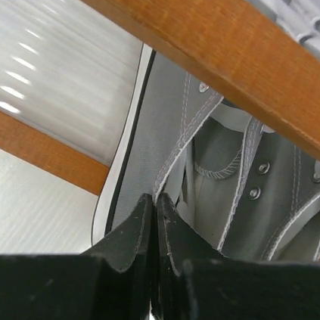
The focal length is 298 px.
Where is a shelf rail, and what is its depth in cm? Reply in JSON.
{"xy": [239, 61], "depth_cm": 7.1}
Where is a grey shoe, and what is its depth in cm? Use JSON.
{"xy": [224, 160], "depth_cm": 17.0}
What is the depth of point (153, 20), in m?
0.06
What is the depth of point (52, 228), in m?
0.20
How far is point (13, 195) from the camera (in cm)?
19.3
